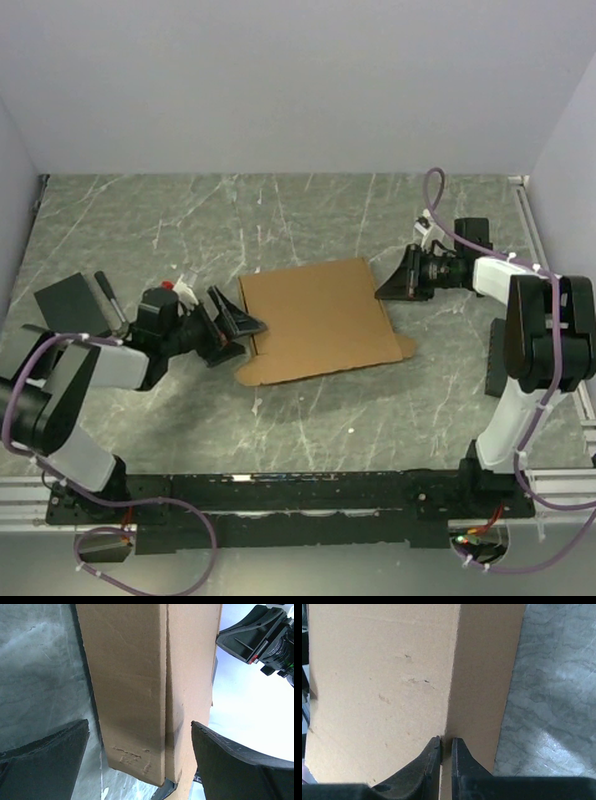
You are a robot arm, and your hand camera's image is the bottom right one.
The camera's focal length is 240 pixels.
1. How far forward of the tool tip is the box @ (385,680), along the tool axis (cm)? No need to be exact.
5cm
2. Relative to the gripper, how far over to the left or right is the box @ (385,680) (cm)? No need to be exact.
left by 5cm
